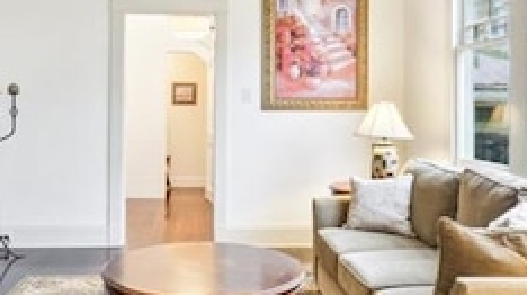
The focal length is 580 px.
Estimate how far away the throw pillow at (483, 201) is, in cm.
287.8
